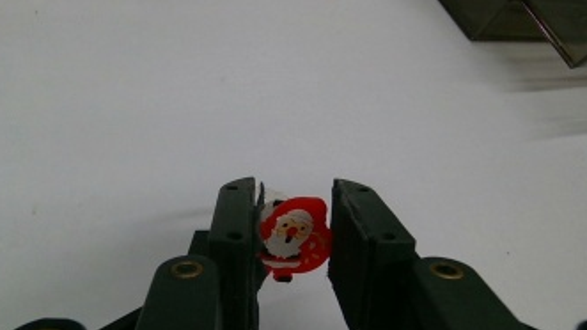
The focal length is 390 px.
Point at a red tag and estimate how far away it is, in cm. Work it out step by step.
Pixel: (295, 231)
Endpoints: (293, 199), (297, 272)
Size in the image = sqrt((297 - 293)^2 + (272 - 199)^2) = 73 px
Physical size ≈ 2.0 cm
Depth = focal length * physical size / size in the image = 390 * 2.0 / 73 = 10.7 cm
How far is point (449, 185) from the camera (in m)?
0.20
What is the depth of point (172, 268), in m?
0.07
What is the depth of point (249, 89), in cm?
19.1
